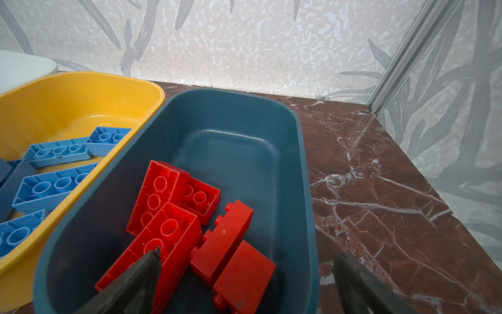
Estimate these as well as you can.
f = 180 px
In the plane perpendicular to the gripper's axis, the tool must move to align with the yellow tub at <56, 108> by 0.25 m to the left and 0.04 m up.
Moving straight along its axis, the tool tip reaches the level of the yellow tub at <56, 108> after 0.18 m.
